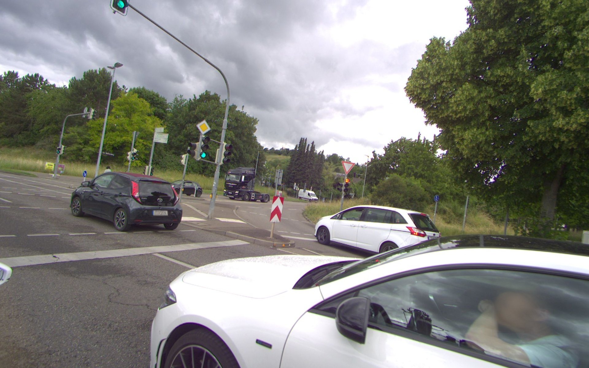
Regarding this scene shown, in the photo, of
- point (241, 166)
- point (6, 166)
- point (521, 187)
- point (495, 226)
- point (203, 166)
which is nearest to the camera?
point (521, 187)

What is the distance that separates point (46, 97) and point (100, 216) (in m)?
55.2

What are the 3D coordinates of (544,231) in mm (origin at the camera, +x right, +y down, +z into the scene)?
(8066, 1241, 9836)

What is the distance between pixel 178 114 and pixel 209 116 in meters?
10.7

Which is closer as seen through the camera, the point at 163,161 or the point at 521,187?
the point at 521,187

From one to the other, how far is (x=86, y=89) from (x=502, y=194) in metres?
56.4

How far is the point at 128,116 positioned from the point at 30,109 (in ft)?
75.7

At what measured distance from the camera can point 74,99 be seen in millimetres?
48557

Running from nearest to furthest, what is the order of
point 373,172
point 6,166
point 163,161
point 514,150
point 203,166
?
point 514,150 < point 6,166 < point 373,172 < point 163,161 < point 203,166

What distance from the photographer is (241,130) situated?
6021cm

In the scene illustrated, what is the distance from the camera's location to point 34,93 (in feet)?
162

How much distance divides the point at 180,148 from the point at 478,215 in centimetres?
4776

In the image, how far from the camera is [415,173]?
34.2 m

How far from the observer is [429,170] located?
112 feet

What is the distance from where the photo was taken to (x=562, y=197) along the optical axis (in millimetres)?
10341

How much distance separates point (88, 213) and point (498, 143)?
12.7 metres

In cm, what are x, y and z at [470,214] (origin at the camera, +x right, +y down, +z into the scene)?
(1691, 204, 2927)

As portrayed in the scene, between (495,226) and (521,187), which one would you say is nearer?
(521,187)

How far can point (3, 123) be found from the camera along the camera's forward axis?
54.0m

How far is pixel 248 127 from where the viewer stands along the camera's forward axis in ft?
198

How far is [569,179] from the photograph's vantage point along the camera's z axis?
9027 mm

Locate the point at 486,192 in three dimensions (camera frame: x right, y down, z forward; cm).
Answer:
(753, 2, 1197)

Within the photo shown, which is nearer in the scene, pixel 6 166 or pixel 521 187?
pixel 521 187
